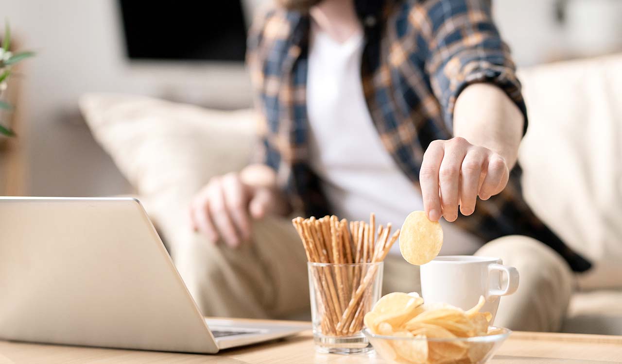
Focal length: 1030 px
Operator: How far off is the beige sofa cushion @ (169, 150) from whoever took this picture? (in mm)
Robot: 2230mm
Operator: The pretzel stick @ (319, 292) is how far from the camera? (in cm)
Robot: 115.2cm
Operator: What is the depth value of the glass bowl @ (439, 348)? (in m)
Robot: 0.990m
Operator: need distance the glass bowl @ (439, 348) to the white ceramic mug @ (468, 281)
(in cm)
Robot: 11.9cm
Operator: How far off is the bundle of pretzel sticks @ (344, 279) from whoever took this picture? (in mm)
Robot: 1138mm
